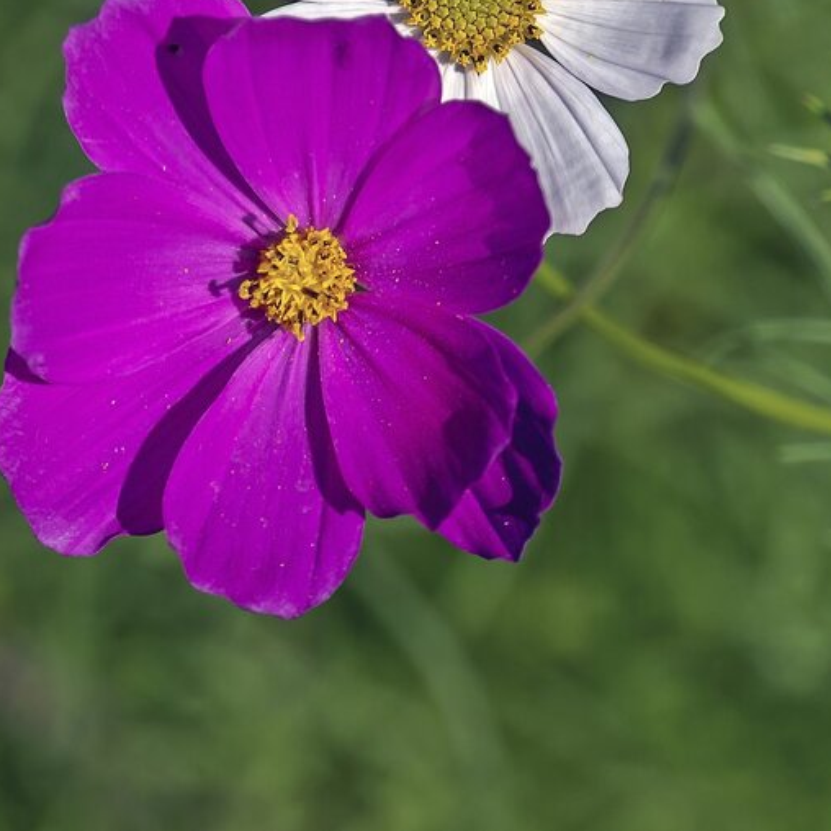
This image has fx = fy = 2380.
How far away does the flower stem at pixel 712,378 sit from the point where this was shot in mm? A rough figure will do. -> 281 millimeters
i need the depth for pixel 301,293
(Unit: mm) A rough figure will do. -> 280 millimeters
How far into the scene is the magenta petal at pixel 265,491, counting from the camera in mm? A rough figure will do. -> 275 millimeters
